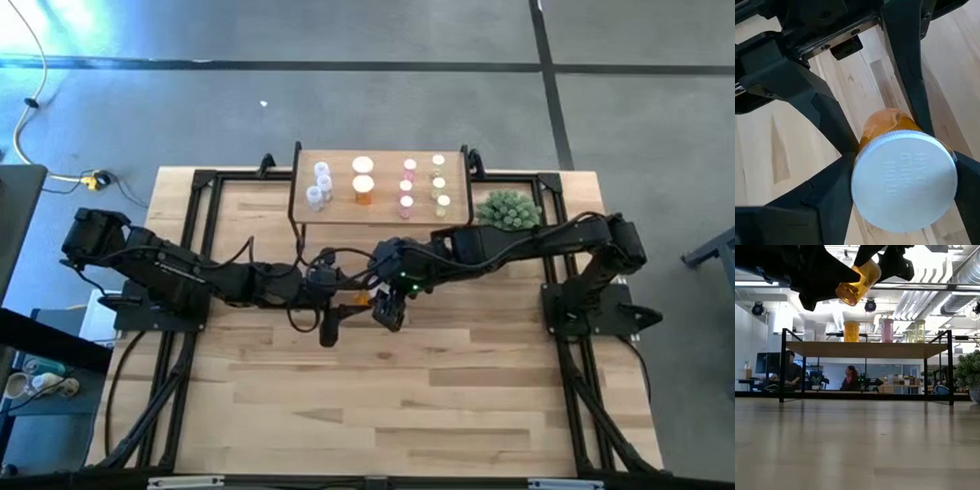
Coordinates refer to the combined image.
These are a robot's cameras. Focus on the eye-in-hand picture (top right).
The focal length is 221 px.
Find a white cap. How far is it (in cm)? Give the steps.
Position in the image: (904, 180)
Edge pixels: (851, 181), (957, 181)
Size in pixels = 957 - 851 = 106 px
Physical size ≈ 4.3 cm
Depth = focal length × physical size / size in pixels = 221 × 4.3 / 106 = 9.0 cm
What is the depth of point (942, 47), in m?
0.345
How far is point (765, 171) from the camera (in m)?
0.361
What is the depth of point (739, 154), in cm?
37.9
